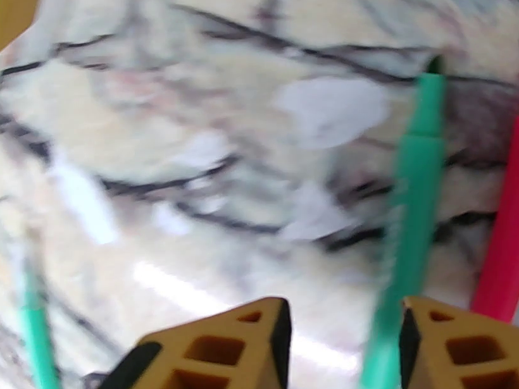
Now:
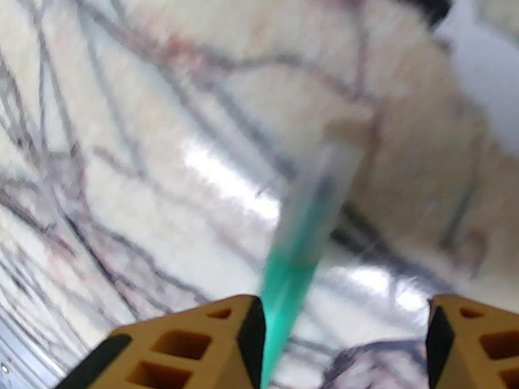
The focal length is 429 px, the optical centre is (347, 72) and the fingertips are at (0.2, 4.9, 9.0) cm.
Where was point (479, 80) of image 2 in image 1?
[72, 198]
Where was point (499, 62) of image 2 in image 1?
[79, 186]
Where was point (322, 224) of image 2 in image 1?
[28, 285]
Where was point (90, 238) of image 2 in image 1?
out of view
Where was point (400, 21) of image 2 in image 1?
[38, 169]
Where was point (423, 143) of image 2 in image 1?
[60, 238]
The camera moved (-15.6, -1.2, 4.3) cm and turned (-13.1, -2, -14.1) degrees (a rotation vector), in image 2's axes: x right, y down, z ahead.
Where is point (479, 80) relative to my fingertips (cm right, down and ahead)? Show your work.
Match in image 1: (72, 198)
Lens distortion: too large to triangulate
Depth by eye: about 11.4 cm
Right of the camera = (x - centre x) * depth / focal length = (479 - 347) * 11.4 / 429 = 3.5 cm
Down from the camera = (y - centre y) * depth / focal length = (80 - 72) * 11.4 / 429 = 0.2 cm
Offset = (right, down, depth) - fingertips = (3.5, 0.2, 11.4) - (0.2, 4.9, 9.0) = (3.3, -4.7, 2.4) cm
Is that point where the fingertips would close? no
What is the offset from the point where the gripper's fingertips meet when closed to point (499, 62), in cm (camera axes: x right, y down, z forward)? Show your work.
Match in image 1: (79, 186)
Lens distortion: too large to triangulate
Depth by eye: about 11.3 cm
Right of the camera: about 4.2 cm
Down from the camera: about -0.3 cm
Offset = (right, down, depth) - fingertips = (4.2, -0.3, 11.3) - (0.2, 4.9, 9.0) = (4.0, -5.2, 2.3) cm
Is that point where the fingertips would close? no
